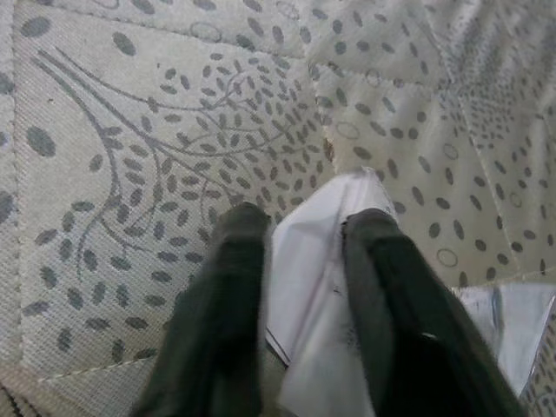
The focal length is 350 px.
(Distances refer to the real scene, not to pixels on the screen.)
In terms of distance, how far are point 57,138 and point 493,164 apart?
194mm

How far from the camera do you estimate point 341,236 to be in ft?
0.384

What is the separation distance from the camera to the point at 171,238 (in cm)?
9.5

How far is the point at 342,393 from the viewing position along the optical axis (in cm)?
9.3

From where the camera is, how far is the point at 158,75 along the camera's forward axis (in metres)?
0.108

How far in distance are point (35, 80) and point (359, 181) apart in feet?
0.340

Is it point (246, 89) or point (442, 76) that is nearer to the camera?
point (246, 89)

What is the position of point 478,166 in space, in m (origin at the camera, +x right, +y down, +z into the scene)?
(0.101, -0.020, 0.177)

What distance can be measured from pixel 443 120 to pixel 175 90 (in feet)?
0.432

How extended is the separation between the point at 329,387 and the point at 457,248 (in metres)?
0.089

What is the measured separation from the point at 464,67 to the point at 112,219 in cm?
20.5

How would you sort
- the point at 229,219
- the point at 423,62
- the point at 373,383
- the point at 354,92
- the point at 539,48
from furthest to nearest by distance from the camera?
the point at 539,48
the point at 423,62
the point at 354,92
the point at 229,219
the point at 373,383

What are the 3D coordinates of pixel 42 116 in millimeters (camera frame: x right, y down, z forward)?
(-60, -23, 89)

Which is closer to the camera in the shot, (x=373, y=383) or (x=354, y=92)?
(x=373, y=383)

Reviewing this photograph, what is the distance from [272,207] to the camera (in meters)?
0.113

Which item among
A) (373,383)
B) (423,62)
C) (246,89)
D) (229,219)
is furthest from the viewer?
(423,62)

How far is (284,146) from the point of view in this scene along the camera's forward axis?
0.122 m

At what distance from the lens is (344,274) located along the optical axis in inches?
4.29

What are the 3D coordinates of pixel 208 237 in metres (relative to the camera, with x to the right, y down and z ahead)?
(-0.019, 0.009, 0.099)

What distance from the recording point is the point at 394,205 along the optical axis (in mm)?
138

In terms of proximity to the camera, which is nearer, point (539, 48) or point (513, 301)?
point (513, 301)

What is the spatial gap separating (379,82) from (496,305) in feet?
0.371

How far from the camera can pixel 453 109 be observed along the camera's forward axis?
182mm
